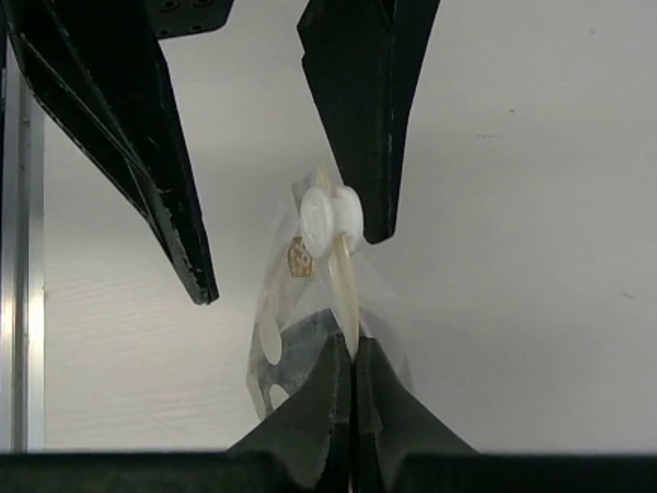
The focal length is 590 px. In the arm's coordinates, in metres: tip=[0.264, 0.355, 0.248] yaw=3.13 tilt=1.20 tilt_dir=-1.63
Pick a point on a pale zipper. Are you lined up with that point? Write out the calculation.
Pale zipper: at (345, 282)
Going straight down, the gripper lands at: (318, 425)
Error right in the image: about -0.002 m
Error up in the image: about 0.013 m
Image right, in the arm's axes = (cos(yaw), sin(yaw)) = (cos(3.13), sin(3.13)) = (-1.000, 0.012)
Image up, in the arm's axes = (-sin(yaw), cos(yaw)) = (-0.012, -1.000)
Move = error right * image right + error up * image up = -0.002 * (-1.000, 0.012) + 0.013 * (-0.012, -1.000) = (0.002, -0.013) m
Target = tip + move = (0.264, 0.355) + (0.002, -0.013) = (0.266, 0.342) m
Distance to move = sqrt(0.002^2 + (-0.013)^2) = 0.013 m
Lined up (within 0.02 m)? 0.013 < 0.02, so yes
